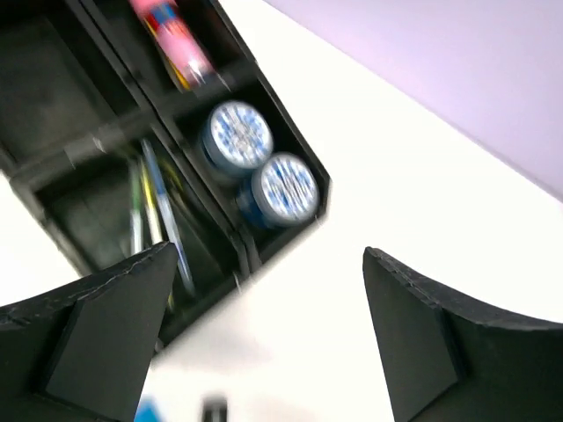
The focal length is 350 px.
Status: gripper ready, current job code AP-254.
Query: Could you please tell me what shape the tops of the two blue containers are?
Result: The tops of the two blue containers are round.
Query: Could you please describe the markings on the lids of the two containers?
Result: Blue markings on white
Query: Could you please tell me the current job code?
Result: AP-254
Query: Figure out the depth difference between the tray at (53, 80) and the closer surface at (88, 302)
Answer in cm. Number only.
Result: 24.8
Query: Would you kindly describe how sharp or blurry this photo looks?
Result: Blurry and soft overall
